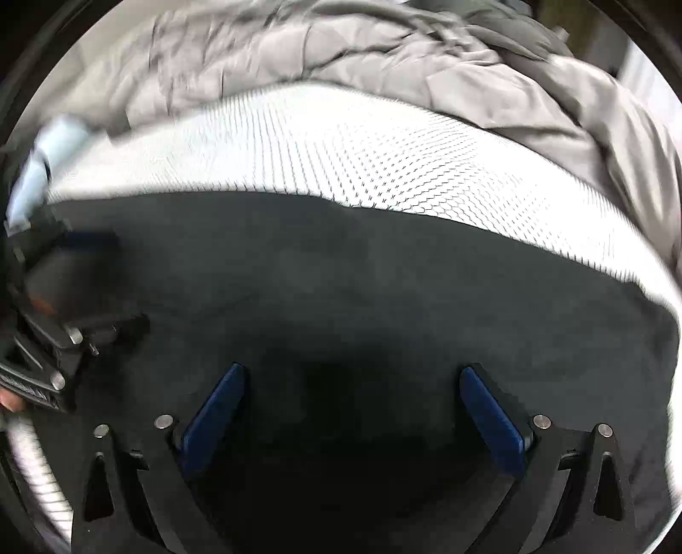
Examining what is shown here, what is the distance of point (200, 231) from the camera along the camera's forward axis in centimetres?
14.7

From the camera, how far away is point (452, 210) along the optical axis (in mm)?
188

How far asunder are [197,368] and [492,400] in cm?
12.9

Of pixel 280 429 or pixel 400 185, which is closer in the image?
pixel 280 429

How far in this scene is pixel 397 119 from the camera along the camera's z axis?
276 millimetres

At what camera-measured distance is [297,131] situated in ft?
0.846

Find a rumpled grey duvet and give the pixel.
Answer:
(384, 56)

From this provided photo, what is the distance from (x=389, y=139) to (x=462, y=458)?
28.3cm

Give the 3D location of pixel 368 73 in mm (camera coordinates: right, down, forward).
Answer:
(30, -357, 319)

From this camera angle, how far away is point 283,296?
5.20 inches

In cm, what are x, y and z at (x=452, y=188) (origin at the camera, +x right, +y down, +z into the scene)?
(8.8, -9.1, 20.4)

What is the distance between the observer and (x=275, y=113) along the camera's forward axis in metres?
0.292

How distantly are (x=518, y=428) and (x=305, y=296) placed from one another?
0.111 m

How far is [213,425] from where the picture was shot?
0.074 m

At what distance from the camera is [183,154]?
25.4 cm

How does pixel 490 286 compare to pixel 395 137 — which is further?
pixel 395 137

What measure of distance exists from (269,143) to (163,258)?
180 mm

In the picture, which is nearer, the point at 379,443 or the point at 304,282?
the point at 379,443
